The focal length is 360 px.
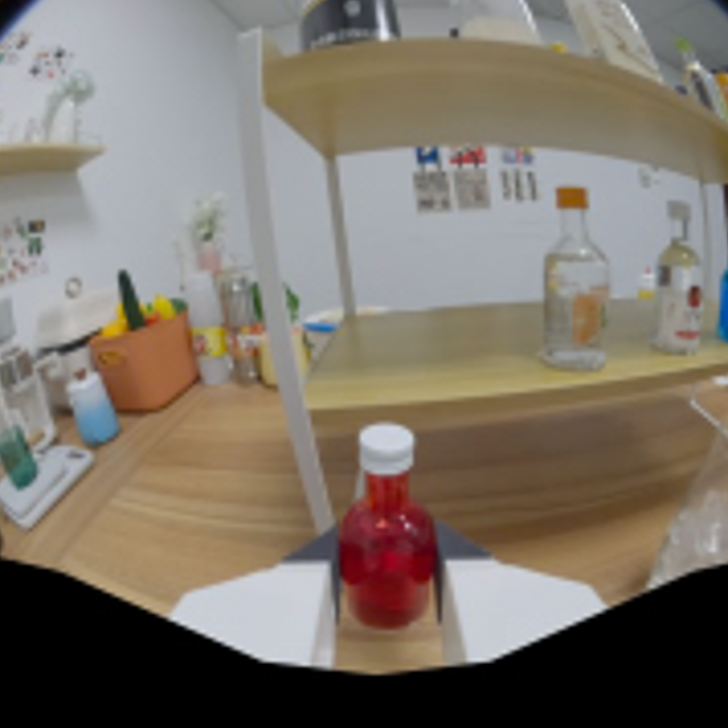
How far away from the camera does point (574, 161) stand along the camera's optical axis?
157.5cm

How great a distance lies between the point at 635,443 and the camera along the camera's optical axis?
0.314 metres

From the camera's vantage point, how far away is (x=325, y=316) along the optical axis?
608mm

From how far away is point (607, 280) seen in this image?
0.147 meters

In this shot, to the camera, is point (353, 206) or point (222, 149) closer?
point (222, 149)

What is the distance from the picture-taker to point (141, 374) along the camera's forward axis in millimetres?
528

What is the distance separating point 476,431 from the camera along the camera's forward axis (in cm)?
40.9

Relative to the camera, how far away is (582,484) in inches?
11.18

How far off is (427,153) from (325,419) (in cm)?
193.7

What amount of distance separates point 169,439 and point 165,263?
0.911 metres

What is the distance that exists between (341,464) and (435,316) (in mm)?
193

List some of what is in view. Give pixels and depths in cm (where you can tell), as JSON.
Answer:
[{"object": "wooden two-level shelf", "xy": [513, 382], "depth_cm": 16.7}, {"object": "pale blue cup", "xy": [92, 415], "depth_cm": 43.7}, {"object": "orange cap", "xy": [574, 198], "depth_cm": 14.4}, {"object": "small red bottle", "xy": [386, 554], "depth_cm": 10.1}, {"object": "orange pot", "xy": [145, 361], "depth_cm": 52.6}, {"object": "clear glass", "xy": [725, 509]}]

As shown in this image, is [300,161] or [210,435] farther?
[300,161]

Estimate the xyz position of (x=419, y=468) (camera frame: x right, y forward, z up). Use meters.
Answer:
(0.057, 0.360, -0.110)

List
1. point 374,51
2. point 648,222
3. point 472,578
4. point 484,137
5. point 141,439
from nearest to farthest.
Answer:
point 472,578, point 374,51, point 484,137, point 141,439, point 648,222

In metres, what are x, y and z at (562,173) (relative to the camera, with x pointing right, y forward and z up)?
(1.141, 1.615, 1.099)

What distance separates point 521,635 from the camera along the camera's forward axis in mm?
50

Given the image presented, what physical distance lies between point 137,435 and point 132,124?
105.8 cm
